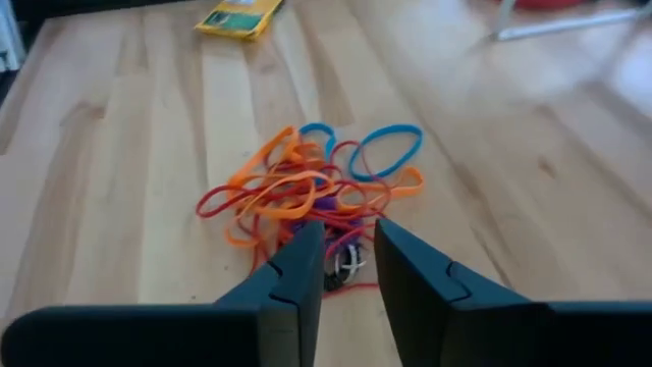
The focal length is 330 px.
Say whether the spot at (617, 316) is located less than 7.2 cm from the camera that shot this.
Yes
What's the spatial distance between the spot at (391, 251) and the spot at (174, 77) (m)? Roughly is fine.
Approx. 0.32 m
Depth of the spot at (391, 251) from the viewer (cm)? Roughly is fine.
Approx. 9 cm
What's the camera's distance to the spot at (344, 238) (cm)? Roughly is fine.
Approx. 20 cm
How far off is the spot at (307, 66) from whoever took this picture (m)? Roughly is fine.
Approx. 0.34 m
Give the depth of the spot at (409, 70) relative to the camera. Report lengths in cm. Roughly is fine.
Approx. 33 cm
